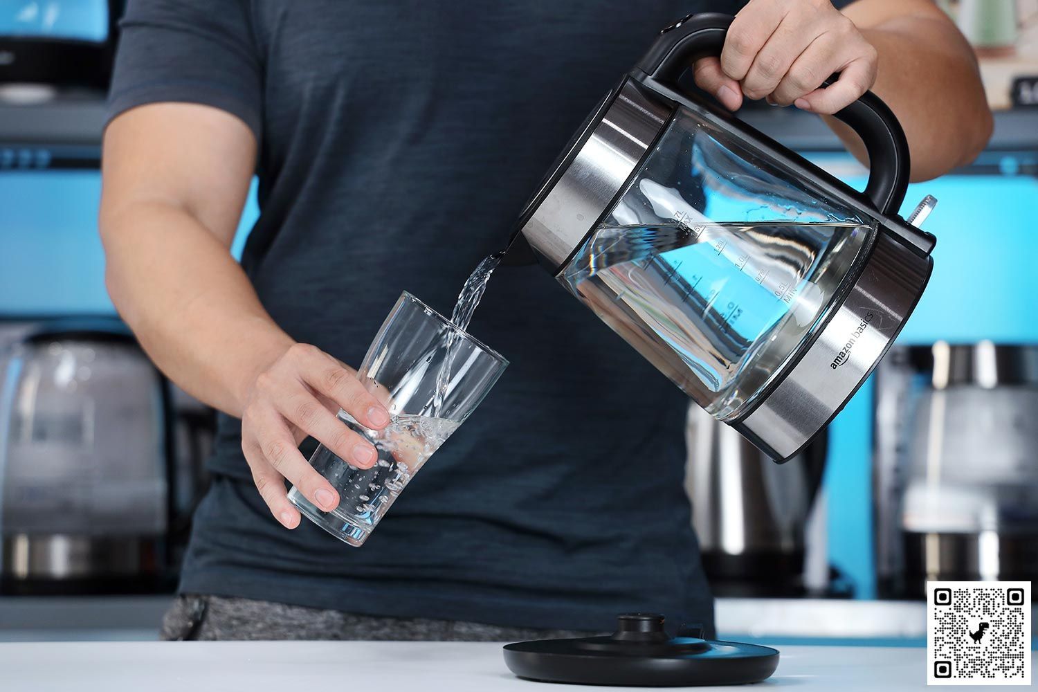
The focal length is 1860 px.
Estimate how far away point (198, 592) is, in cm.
127.2
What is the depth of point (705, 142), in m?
1.06
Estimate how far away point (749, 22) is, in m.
1.04
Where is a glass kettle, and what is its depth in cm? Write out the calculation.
Position in the image: (731, 247)
Opposite edges: (578, 132), (877, 359)
Span in pixels = √((877 - 578)² + (359 - 132)²) = 375 px
Real span ≈ 21.2 cm
Depth = focal length · real span / span in pixels = 1860 · 21.2 / 375 = 105.2 cm
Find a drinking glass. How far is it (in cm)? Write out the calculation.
Position in the image: (409, 412)
Opposite edges: (332, 534), (454, 327)
Span in pixels = √((454 - 332)² + (534 - 327)²) = 240 px
Real span ≈ 13.7 cm
Depth = focal length · real span / span in pixels = 1860 · 13.7 / 240 = 106.2 cm
